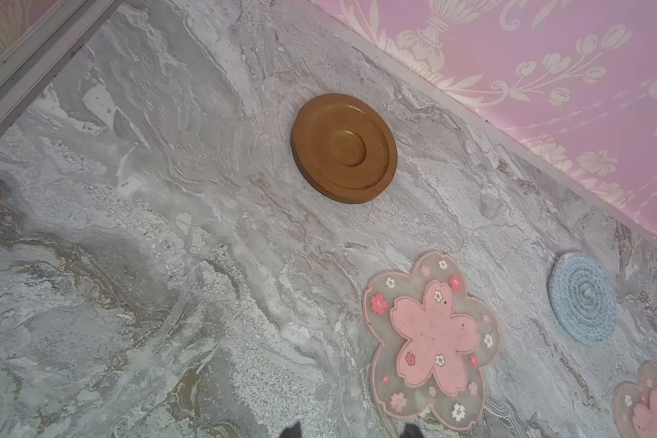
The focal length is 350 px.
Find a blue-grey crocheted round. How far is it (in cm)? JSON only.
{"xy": [581, 292], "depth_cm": 41.7}
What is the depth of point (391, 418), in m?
0.297
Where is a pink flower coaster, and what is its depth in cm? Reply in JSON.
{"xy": [436, 330], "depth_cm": 33.5}
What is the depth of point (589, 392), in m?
0.387
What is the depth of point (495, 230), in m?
0.402
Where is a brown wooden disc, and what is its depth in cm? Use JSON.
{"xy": [343, 148], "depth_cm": 34.8}
